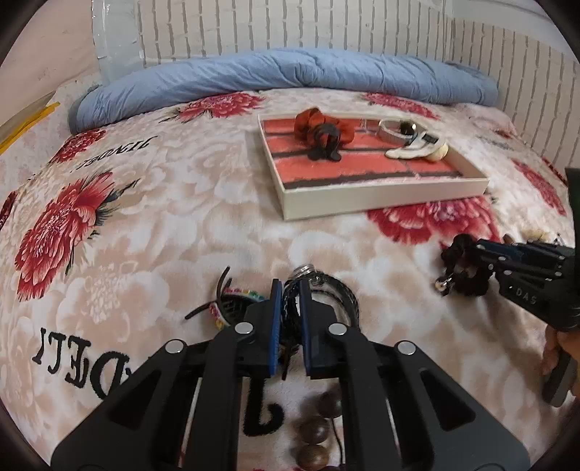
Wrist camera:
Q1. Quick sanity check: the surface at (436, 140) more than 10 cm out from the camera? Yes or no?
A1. Yes

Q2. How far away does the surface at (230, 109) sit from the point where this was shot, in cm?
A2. Relative to the camera, the surface at (230, 109) sits at a depth of 49.4 cm.

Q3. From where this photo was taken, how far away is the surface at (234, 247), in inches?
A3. The depth of the surface at (234, 247) is 7.6 in.

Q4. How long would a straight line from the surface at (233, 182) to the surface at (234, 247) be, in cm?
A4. The Euclidean distance from the surface at (233, 182) to the surface at (234, 247) measures 9.7 cm.

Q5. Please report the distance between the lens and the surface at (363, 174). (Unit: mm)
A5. Measured from the camera, the surface at (363, 174) is 274 mm away.

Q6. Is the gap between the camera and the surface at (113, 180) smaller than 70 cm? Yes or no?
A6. Yes

